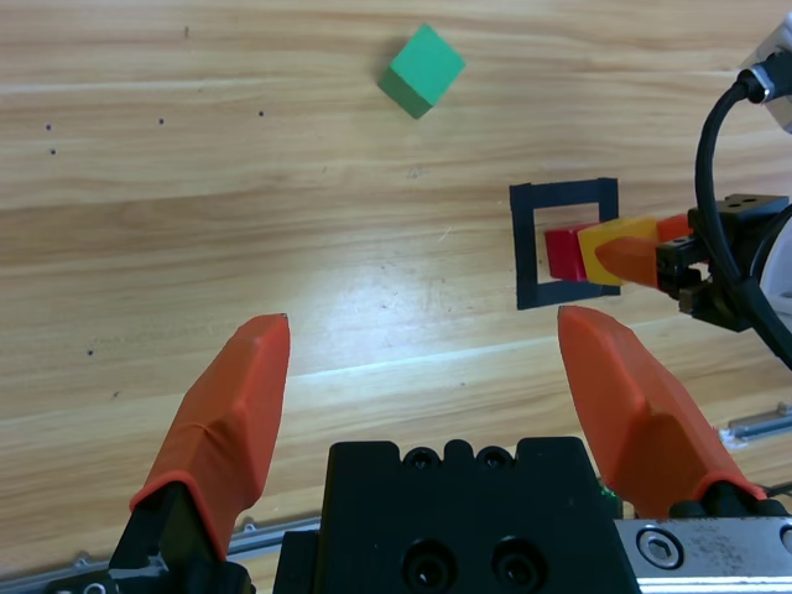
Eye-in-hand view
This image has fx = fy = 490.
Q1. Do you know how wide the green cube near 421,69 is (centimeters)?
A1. About 5.3 cm.

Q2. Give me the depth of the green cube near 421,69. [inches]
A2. Looks like 12.9 in.

